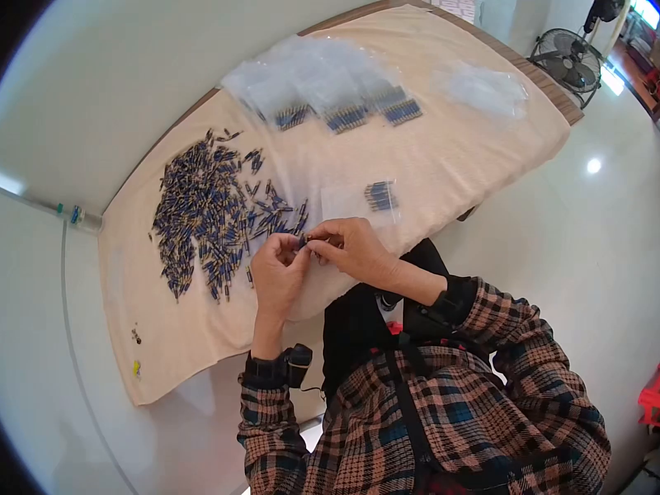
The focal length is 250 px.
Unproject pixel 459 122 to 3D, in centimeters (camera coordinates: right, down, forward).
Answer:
(22.1, -22.2, 36.2)

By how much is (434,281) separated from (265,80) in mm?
467

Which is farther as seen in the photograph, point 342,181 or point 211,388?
point 211,388

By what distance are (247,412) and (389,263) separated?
0.301 metres

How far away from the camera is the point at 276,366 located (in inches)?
12.68

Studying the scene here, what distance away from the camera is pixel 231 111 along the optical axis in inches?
20.75

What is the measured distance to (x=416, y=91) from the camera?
39.8cm

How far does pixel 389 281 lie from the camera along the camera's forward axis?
297 millimetres

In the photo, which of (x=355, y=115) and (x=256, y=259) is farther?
(x=355, y=115)

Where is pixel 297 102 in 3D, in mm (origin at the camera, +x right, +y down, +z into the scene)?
(-68, -280, 432)

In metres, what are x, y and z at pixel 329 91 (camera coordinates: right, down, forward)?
(-0.005, -0.284, 0.400)

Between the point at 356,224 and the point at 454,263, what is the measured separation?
113.7cm

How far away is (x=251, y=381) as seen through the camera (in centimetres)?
31.0

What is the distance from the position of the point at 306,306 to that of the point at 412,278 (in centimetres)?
16.9

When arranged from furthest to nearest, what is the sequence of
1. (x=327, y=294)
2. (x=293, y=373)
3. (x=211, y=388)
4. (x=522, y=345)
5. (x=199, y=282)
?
(x=211, y=388)
(x=199, y=282)
(x=327, y=294)
(x=293, y=373)
(x=522, y=345)

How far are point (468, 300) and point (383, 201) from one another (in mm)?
190

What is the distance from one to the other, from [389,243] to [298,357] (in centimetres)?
20.8

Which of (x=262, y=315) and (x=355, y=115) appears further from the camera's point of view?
(x=355, y=115)

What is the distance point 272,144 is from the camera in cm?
46.1

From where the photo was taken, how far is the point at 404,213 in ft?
1.186

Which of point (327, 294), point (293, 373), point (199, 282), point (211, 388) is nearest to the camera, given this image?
point (293, 373)

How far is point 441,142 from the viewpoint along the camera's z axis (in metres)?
0.369

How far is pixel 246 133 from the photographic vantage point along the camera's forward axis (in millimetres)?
492
